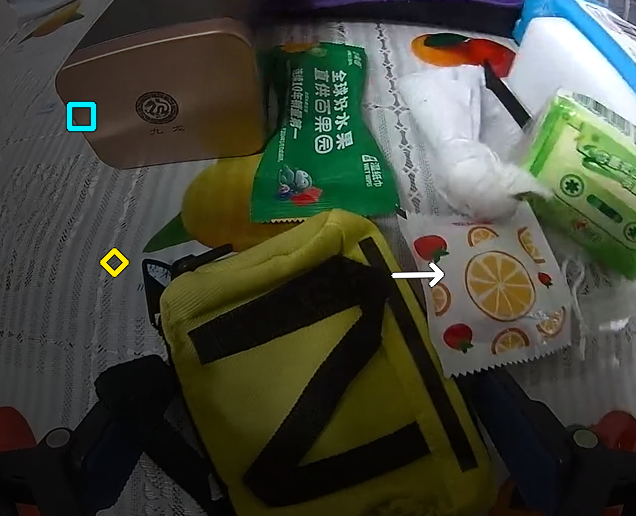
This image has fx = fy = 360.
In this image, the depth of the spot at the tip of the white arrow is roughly 11.4 cm.
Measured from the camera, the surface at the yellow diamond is 12.8 cm away.
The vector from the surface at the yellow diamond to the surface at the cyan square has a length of 6.3 cm.
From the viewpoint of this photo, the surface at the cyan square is 11.6 cm away.
